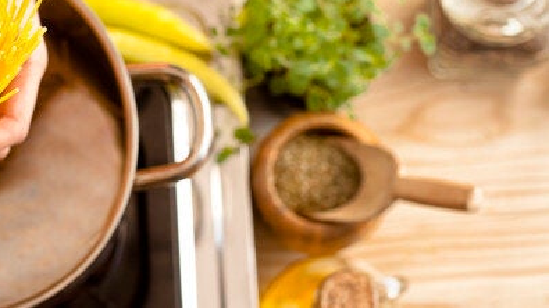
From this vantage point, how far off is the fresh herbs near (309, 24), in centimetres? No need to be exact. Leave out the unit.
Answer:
93
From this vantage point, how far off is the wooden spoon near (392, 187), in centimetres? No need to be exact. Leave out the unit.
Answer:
91
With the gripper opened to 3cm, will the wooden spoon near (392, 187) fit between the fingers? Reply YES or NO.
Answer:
NO
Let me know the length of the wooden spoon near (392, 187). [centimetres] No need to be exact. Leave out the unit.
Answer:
13
